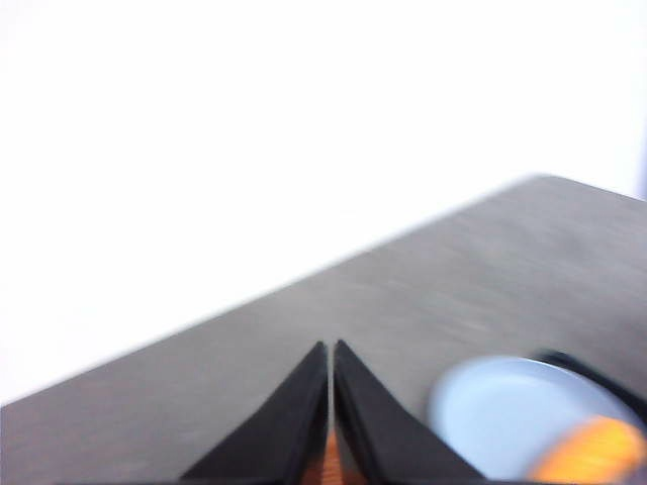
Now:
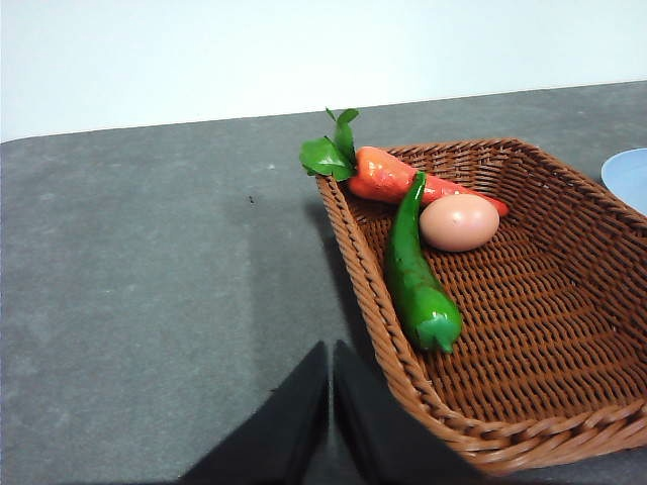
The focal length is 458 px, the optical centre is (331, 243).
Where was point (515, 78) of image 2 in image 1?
[339, 248]
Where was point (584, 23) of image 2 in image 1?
[384, 194]
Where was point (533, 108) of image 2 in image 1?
[362, 286]
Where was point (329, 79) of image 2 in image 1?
[165, 305]
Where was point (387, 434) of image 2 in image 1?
on the gripper
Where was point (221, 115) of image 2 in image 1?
[51, 377]
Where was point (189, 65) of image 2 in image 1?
[1, 346]
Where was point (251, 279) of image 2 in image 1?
out of view
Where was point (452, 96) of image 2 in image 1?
[289, 279]
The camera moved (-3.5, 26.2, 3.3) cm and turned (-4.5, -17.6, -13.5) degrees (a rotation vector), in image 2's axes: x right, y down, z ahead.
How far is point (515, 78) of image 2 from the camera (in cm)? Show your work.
Match in image 1: (339, 248)
Lens distortion: small
With the camera's turn undone = (339, 248) rotated by (4.5, 17.6, 13.5) degrees = (487, 230)
Parallax in y = 230 - 78 = 152 px
Pixels from centre = 230 - 243 = -13 px
Depth = (focal length * move down - pixels from centre * move ahead) / parallax = (458 * 26.2 - (-13) * 3.3) / 152 = (11999.6 - (-42.9)) / 152 = 12042.5 / 152 = 79.2 cm
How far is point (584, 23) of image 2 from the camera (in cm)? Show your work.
Match in image 1: (384, 194)
Lens distortion: small
With the camera's turn undone = (384, 194) rotated by (4.5, 17.6, 13.5) degrees = (553, 184)
Parallax in y = 184 - 23 = 161 px
Pixels from centre = 184 - 243 = -59 px
Depth = (focal length * move down - pixels from centre * move ahead) / parallax = (458 * 26.2 - (-59) * 3.3) / 161 = (11999.6 - (-194.7)) / 161 = 12194.3 / 161 = 75.7 cm
